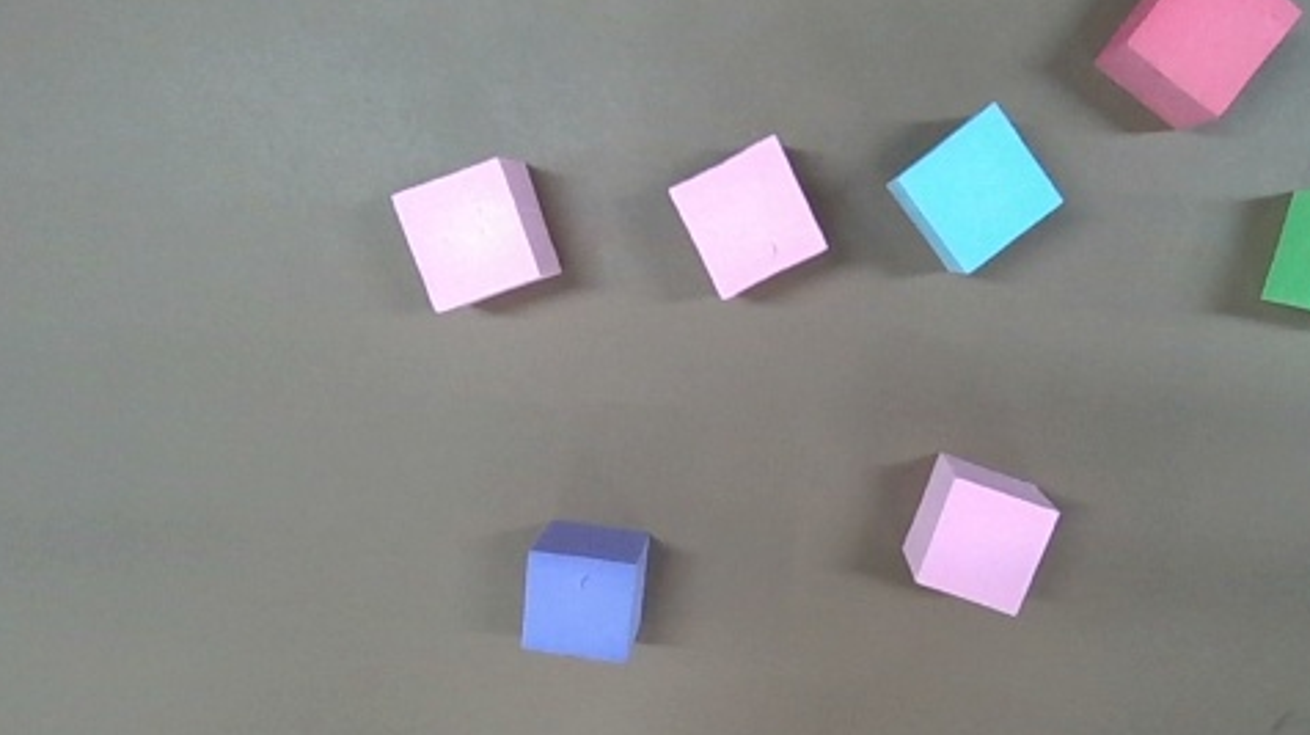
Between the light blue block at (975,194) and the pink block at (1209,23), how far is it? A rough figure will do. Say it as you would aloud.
thirteen centimetres
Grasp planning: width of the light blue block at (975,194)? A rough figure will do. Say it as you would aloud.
six centimetres
